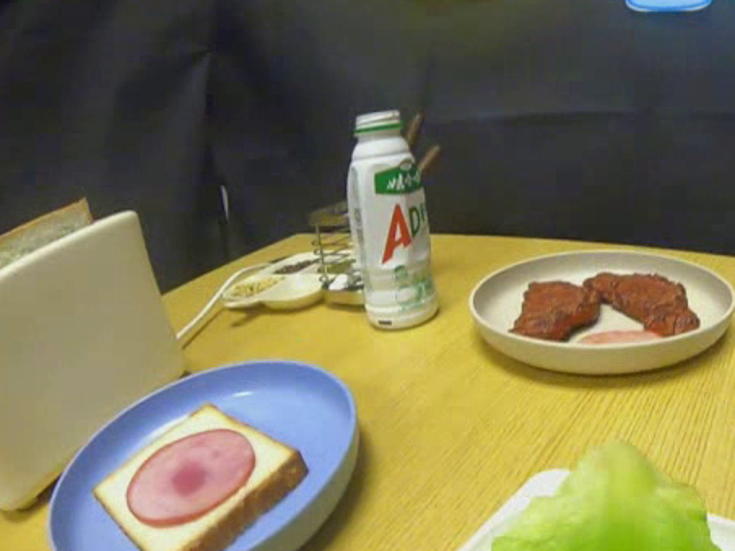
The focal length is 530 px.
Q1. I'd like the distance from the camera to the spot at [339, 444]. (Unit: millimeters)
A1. 289mm

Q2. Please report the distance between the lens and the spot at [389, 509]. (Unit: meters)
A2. 0.243m

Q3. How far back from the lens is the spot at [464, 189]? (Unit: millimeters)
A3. 787mm

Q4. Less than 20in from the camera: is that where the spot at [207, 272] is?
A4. no

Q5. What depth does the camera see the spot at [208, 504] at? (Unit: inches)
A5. 9.5in

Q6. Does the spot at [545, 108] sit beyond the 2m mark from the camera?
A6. no

